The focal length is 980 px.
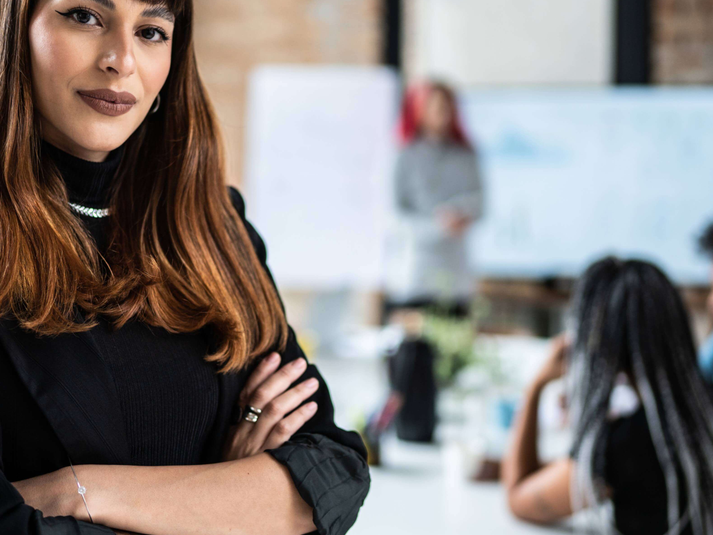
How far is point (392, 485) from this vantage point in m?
2.17

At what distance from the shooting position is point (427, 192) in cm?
476

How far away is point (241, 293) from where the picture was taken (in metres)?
1.28

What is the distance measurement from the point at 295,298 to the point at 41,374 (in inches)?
176

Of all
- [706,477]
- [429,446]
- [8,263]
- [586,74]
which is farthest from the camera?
[586,74]

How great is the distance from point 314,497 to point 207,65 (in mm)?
4638

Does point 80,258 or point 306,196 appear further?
point 306,196

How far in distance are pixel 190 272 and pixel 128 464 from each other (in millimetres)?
244

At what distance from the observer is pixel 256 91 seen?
524cm

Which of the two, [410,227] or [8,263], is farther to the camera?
[410,227]

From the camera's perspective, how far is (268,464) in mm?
1214

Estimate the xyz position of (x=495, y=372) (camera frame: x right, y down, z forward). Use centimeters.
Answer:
(36, 27, 262)

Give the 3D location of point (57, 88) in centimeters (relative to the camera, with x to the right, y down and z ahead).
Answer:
(-34, -20, 110)

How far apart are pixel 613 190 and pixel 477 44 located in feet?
6.91

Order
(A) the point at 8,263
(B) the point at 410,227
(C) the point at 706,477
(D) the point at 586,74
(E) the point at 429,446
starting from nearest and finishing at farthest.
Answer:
(A) the point at 8,263 → (C) the point at 706,477 → (E) the point at 429,446 → (B) the point at 410,227 → (D) the point at 586,74

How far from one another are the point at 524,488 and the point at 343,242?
329 centimetres

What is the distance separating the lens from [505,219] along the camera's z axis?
4.96m

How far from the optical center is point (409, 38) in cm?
573

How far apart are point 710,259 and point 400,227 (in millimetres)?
2153

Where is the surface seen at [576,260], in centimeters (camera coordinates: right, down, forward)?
(108, -4, 491)

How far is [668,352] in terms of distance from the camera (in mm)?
1862

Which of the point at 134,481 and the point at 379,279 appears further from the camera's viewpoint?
the point at 379,279

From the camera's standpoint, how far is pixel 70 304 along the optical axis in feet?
3.57
